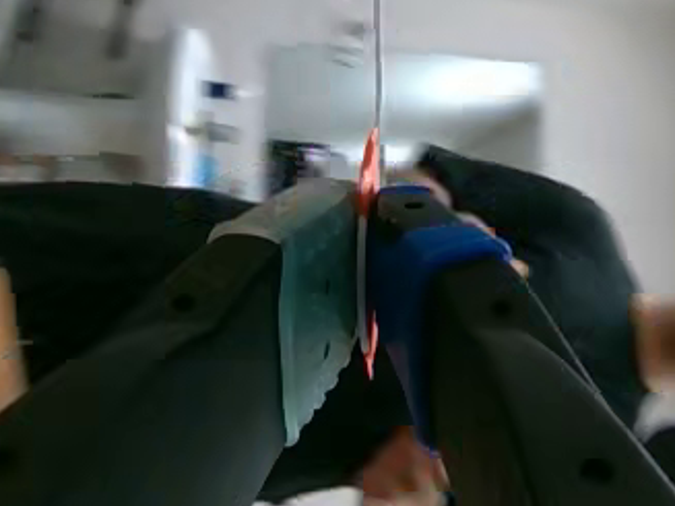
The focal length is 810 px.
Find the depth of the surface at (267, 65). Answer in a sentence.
It's roughly 2.64 m from the lens.
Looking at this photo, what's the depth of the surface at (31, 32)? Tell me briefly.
Somewhere near 2.51 m.
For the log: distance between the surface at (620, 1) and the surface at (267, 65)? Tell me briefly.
approx 1.15 m
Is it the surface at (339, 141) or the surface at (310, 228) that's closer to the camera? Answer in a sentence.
The closer one is the surface at (310, 228).
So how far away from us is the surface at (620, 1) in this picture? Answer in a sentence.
The camera is 2.37 m from the surface at (620, 1).
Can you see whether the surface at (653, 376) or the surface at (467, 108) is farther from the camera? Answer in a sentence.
The surface at (467, 108) is the farther one.
